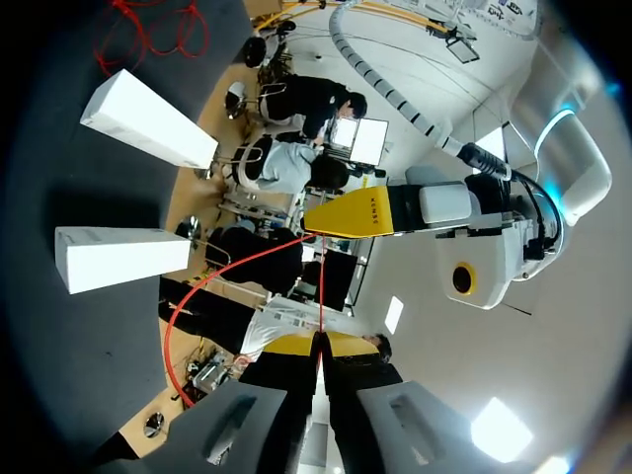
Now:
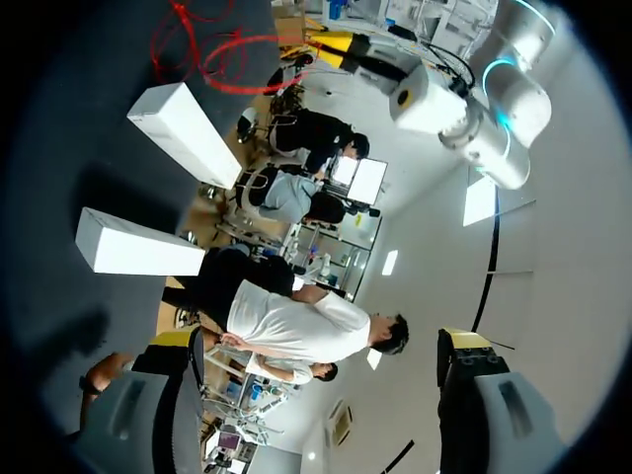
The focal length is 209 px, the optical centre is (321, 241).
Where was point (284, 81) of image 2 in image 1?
[268, 50]
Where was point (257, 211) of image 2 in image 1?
[256, 185]
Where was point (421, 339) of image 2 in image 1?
[437, 300]
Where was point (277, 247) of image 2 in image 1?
[283, 218]
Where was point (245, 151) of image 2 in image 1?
[237, 126]
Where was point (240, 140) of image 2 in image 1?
[231, 116]
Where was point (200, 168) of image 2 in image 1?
[169, 153]
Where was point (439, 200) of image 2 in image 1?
[446, 157]
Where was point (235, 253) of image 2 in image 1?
[239, 231]
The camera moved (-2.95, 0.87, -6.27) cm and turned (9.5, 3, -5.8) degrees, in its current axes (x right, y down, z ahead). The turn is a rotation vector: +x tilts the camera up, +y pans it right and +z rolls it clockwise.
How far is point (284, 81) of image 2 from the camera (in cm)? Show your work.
In image 1: (268, 50)
Lens distortion: too large to triangulate
Depth: about 143.9 cm
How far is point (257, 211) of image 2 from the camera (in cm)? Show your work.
In image 1: (256, 185)
Lens distortion: small
With the camera's turn undone = (256, 185) rotated by (-9.5, -3, 5.8) degrees = (250, 214)
Disparity in x = 250 - 257 = -7 px, too small to triangulate
Depth: about 144.1 cm
